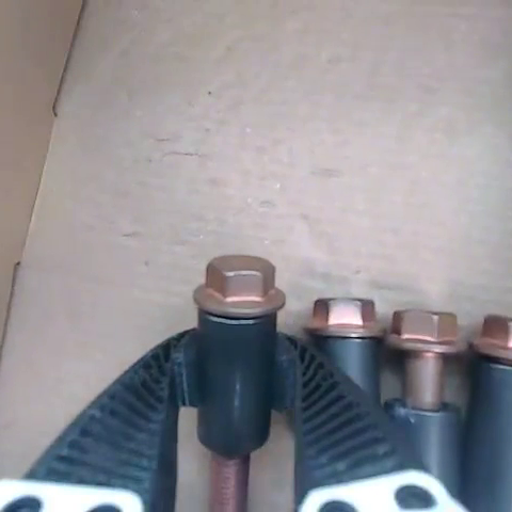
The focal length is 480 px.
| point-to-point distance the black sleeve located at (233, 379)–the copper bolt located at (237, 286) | 2.1 centimetres |
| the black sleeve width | 1.8 centimetres |
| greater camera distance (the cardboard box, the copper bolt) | The cardboard box |
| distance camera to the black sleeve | 11.1 centimetres |
